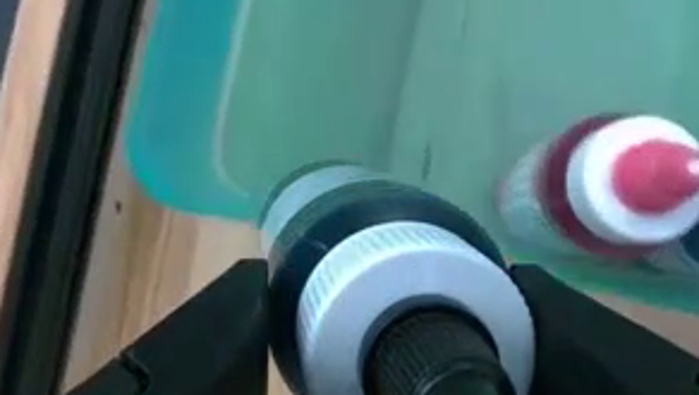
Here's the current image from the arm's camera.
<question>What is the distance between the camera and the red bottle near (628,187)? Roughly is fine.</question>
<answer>16 centimetres</answer>
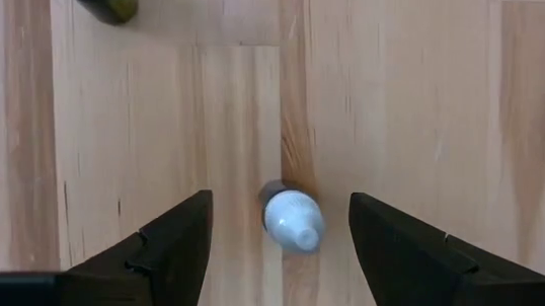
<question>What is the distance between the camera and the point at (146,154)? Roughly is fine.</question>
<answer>13 centimetres</answer>
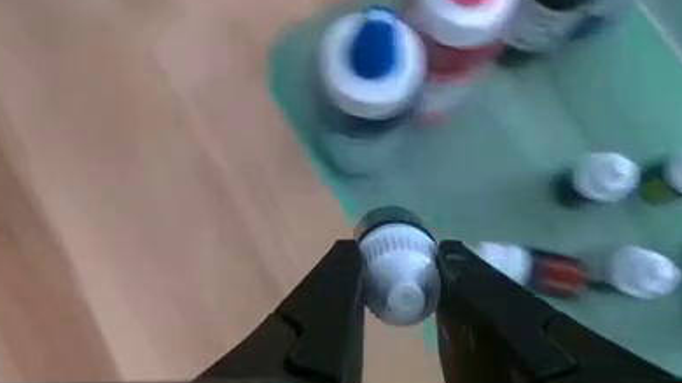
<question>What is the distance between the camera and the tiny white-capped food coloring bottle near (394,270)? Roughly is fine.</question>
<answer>10 centimetres</answer>
